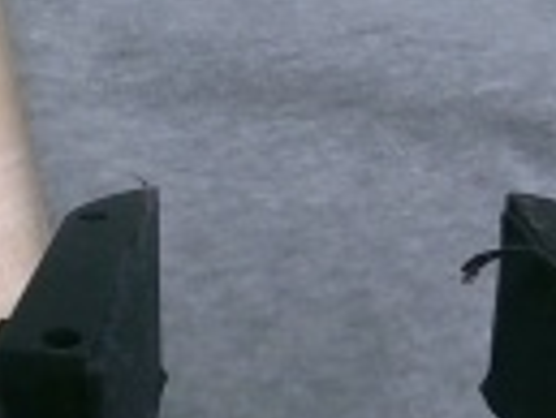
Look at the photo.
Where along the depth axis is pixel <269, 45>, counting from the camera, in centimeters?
18.3 centimeters

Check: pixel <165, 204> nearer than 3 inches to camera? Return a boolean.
false

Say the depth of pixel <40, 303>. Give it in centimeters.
8.1 centimeters

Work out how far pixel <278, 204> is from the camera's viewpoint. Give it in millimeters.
166 millimeters

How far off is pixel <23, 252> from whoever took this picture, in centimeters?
15.2 centimeters

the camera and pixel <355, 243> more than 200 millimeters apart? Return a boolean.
false

